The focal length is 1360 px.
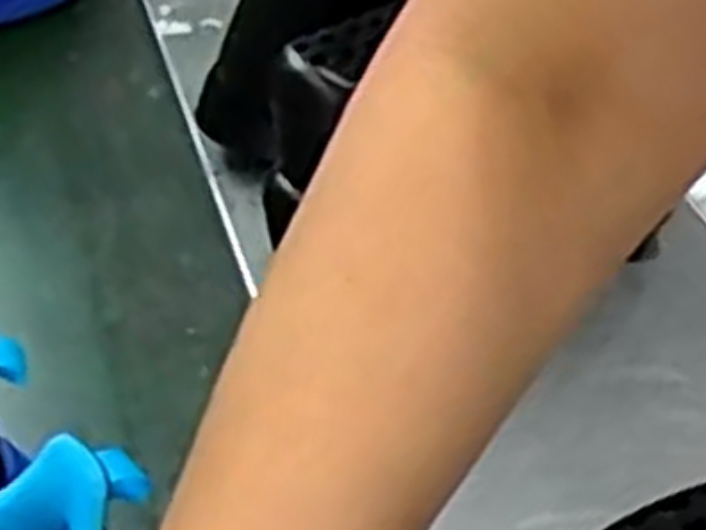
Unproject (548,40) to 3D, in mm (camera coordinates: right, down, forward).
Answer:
(40, -46, 281)

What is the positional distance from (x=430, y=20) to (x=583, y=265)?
0.064 m

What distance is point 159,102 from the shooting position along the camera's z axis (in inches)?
33.69

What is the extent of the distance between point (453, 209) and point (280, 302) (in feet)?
0.137

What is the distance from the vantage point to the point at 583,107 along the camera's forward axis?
286mm

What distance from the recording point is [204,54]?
2.853 ft

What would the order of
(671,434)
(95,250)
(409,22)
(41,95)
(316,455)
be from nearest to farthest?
(316,455) < (409,22) < (671,434) < (95,250) < (41,95)

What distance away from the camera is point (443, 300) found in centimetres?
28.5

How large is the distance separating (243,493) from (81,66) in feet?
2.182

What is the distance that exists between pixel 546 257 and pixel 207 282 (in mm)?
424

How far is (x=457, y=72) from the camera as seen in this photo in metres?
0.291

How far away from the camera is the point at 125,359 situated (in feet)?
2.154

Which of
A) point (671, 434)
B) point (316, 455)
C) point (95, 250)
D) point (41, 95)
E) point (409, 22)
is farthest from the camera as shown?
point (41, 95)

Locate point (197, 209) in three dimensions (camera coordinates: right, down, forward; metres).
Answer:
(-0.087, -0.031, 0.750)

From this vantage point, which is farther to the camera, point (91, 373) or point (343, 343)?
point (91, 373)

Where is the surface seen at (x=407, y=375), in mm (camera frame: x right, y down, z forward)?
(11, 23, 281)

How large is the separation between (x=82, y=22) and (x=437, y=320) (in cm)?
74.2

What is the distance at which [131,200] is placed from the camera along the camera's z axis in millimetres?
768

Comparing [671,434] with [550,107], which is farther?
[671,434]

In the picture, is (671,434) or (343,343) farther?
(671,434)

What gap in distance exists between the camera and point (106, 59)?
3.020 ft

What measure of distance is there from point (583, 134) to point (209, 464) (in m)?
0.105

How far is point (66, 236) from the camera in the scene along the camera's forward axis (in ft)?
2.423
